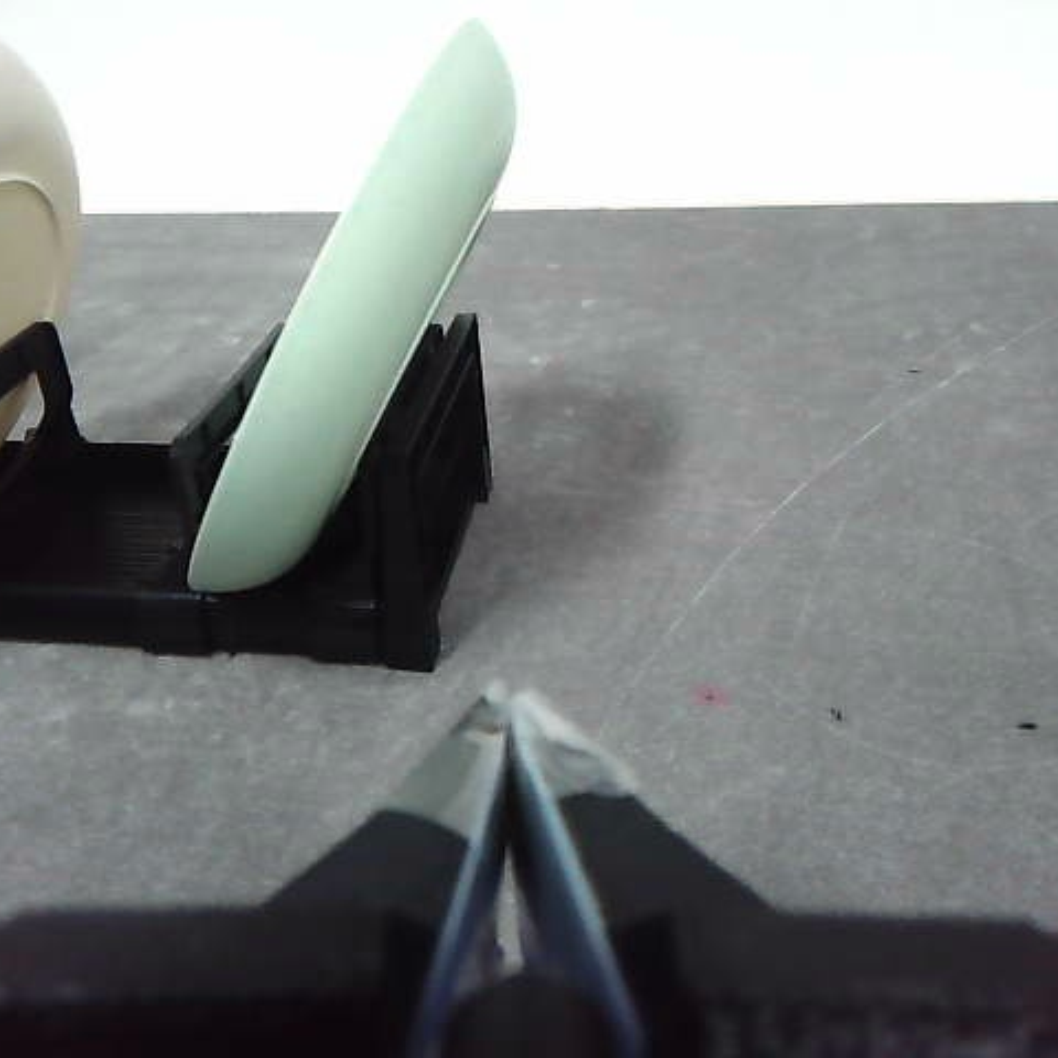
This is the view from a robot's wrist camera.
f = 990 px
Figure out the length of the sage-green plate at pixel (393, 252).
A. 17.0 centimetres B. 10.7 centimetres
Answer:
A. 17.0 centimetres
